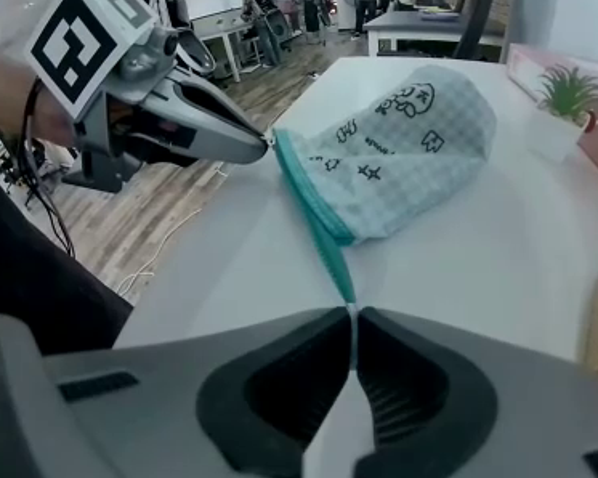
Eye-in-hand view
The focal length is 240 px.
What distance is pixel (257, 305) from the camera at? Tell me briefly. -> Pixel (257, 305) is at a depth of 14.9 cm.
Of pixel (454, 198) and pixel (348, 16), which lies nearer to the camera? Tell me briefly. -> Of pixel (454, 198) and pixel (348, 16), the camera is closer to pixel (454, 198).
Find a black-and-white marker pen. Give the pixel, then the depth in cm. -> There isn't a black-and-white marker pen in this view.
